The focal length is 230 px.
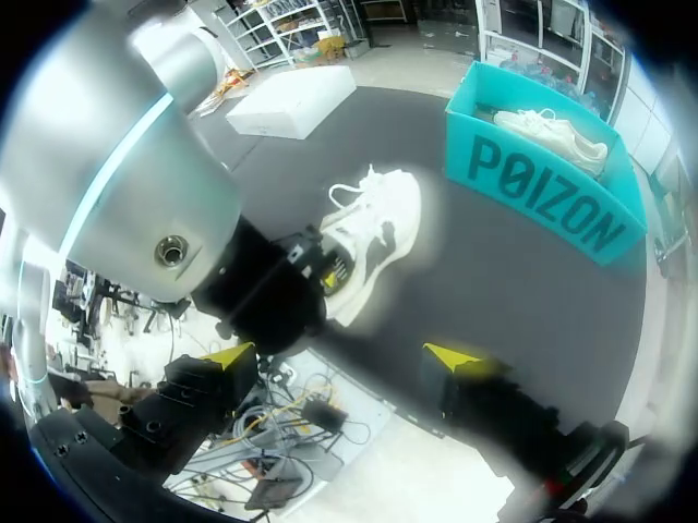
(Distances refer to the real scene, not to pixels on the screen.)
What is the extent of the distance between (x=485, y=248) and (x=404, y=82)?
602mm

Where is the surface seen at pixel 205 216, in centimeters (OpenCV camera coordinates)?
(-6.2, -2.2, 9.1)

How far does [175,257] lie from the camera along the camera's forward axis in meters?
0.084

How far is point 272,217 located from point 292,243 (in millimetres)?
306

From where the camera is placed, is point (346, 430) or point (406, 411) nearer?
point (406, 411)

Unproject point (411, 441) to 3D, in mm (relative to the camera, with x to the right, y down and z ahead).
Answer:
(329, 836, 806)

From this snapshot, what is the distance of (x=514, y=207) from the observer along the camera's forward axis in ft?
1.067

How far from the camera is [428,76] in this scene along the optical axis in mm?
532

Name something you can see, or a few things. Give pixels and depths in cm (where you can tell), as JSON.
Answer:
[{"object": "shoebox", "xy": [544, 195]}, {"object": "shoe", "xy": [376, 235], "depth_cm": 29.1}]

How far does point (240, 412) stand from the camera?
867 millimetres

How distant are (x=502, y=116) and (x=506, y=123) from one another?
2.5cm

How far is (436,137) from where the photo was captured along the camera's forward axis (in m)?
0.436

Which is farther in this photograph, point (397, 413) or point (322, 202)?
point (397, 413)

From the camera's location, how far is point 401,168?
433 mm

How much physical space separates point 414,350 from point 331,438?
0.854 meters

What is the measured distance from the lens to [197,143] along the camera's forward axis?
8.4 centimetres

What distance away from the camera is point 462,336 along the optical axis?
0.983 feet

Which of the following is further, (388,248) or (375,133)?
(375,133)
